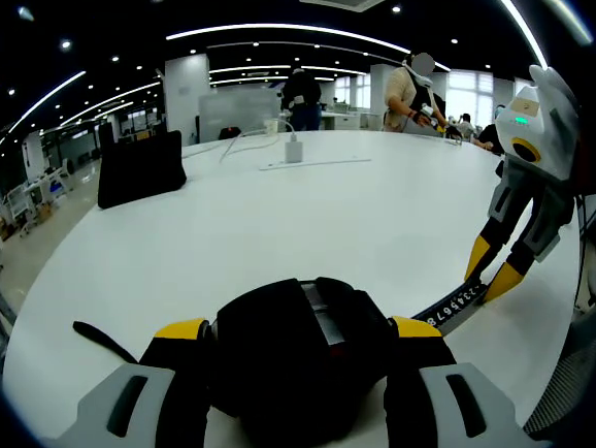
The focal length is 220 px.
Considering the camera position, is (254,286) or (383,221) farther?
(383,221)

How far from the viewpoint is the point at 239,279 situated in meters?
0.200

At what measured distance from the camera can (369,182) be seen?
1.358 feet

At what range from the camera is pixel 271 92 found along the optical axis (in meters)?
1.062

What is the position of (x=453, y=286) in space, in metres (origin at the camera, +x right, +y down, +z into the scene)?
(0.156, 0.064, 0.173)

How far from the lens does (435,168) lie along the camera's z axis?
53.0 cm

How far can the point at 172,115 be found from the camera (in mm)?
3955

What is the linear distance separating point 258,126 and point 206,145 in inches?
13.33

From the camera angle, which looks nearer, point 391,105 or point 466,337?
point 466,337

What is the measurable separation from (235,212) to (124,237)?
0.189 metres

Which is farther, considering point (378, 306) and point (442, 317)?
point (378, 306)

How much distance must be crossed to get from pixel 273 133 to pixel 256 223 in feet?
2.517

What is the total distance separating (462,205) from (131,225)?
0.592 meters

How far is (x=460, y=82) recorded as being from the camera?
3.549 meters

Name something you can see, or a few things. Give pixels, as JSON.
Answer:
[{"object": "black tape measure case", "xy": [304, 356]}]

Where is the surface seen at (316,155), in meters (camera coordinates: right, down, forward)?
(0.051, -0.197, 0.605)

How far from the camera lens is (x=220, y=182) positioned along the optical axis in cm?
43.4

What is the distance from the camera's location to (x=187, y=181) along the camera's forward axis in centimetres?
45.8
